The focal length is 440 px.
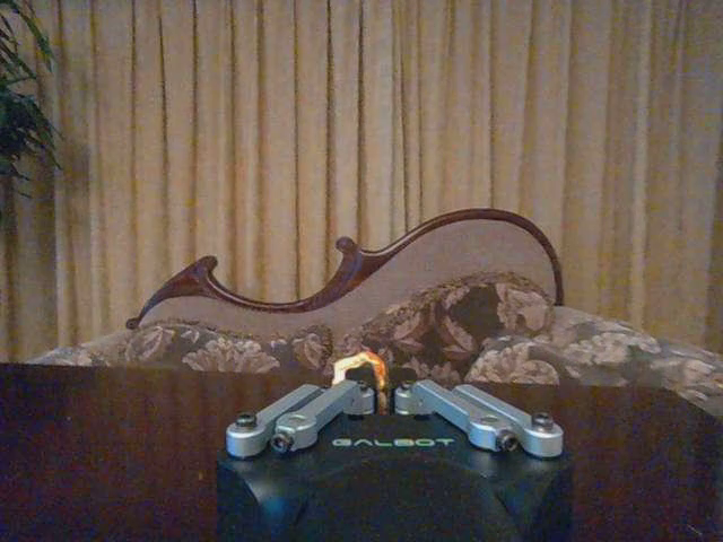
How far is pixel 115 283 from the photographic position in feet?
7.71

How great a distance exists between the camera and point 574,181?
2094 mm

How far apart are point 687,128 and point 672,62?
1.009 feet

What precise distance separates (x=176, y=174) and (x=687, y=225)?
8.239 feet

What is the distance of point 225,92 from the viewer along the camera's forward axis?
2.20 metres

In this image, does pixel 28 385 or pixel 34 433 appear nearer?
pixel 34 433

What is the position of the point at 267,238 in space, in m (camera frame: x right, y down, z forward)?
(-0.454, -0.178, 2.240)

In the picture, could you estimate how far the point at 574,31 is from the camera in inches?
80.82

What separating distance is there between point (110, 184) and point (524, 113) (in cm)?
212.6

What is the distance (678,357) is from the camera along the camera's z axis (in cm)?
90.0

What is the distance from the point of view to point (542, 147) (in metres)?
2.10

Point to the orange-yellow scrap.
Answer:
(377,366)

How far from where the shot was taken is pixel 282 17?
2149 millimetres

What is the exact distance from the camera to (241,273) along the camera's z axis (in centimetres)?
226.2

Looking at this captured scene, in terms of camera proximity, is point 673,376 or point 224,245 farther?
point 224,245

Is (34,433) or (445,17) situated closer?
(34,433)

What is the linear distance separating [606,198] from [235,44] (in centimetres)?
195.9

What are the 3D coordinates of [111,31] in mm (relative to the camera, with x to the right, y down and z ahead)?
(-1258, -1246, 2242)
